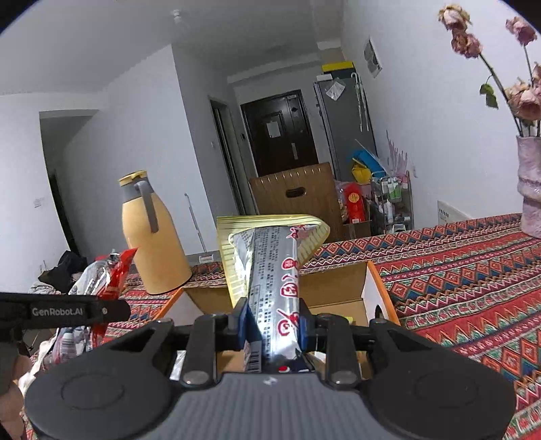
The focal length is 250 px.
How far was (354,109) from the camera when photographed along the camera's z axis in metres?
2.533

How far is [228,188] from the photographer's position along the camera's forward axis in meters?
3.412

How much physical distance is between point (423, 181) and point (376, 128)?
124.3cm

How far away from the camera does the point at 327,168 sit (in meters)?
1.138

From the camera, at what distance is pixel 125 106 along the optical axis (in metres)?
2.448

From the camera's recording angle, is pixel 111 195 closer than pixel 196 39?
No

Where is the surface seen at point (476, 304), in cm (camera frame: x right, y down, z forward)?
(31.1, 9.1, 28.1)

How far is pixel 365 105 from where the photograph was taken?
2468mm

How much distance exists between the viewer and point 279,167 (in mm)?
4701

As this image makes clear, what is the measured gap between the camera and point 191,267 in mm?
718

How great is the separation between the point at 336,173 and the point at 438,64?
2.074 meters

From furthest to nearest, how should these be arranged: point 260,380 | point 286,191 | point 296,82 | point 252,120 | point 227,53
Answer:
point 252,120
point 296,82
point 227,53
point 286,191
point 260,380

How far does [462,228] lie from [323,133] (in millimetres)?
4341

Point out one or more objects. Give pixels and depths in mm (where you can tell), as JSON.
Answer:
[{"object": "cardboard box", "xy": [338, 281], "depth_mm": 381}, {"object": "vase", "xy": [531, 183]}, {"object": "dark door", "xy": [281, 125], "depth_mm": 4394}]

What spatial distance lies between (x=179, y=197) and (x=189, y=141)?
2.212ft

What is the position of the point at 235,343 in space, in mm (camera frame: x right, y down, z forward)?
(-14, 39, 93)

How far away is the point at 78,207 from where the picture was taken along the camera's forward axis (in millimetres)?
3121

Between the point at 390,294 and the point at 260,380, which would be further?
the point at 390,294
